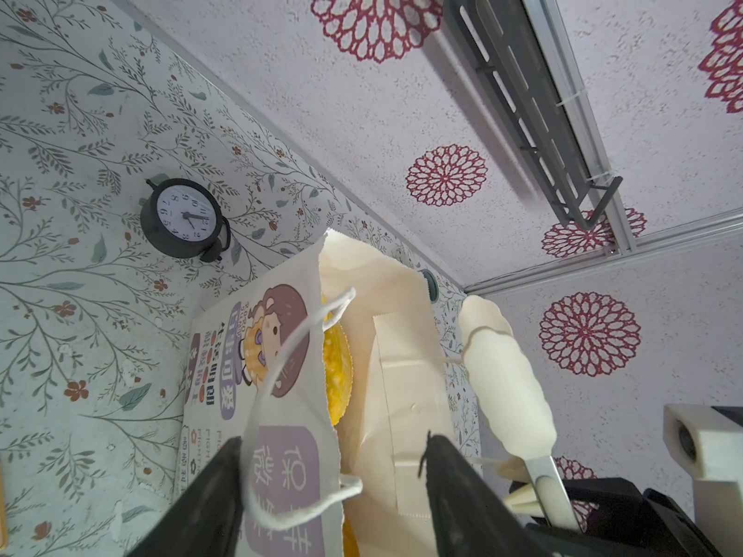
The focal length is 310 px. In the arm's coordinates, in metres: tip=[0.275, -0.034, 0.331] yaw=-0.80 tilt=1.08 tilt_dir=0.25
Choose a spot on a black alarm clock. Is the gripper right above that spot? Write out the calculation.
Black alarm clock: pixel (182, 221)
Spot straight below the gripper: (118, 433)
Gap right in the picture ≈ 0.010 m
Gap up in the picture ≈ 0.221 m
Picture right, in the arm's axes = (cos(yaw), sin(yaw)) = (cos(-0.80), sin(-0.80)) = (0.697, -0.717)
Picture up, in the arm's axes = (-sin(yaw), cos(yaw)) = (0.717, 0.697)
Move = gap right * picture right + gap up * picture up = 0.010 * (0.697, -0.717) + 0.221 * (0.717, 0.697) = (0.165, 0.147) m
New position = tip + move = (0.275, -0.034) + (0.165, 0.147) = (0.440, 0.113) m
Length of the move = sqrt(0.165^2 + 0.147^2) = 0.221 m
Lined up (within 0.02 m)? 0.221 >= 0.02, so no
